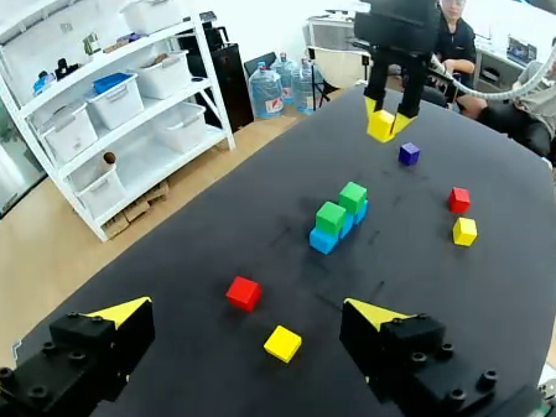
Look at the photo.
Q1. What's the camera's distance to pixel <125, 4> in centimetres?
A1. 109.4cm

Q2. Which has the larger depth value, pixel <320, 318> or pixel <217, 251>?
A2. pixel <217, 251>

Q3. Judging by depth only, is pixel <187, 286> nearer to the viewer than pixel <32, 120>?
A3. yes

Q4. How distant is pixel <51, 279> from pixel <320, 318> in centimetres?
A4. 177.0cm

Q5. From this vantage point, how far off is pixel <51, 279> in centimetres?
A5. 116.9cm

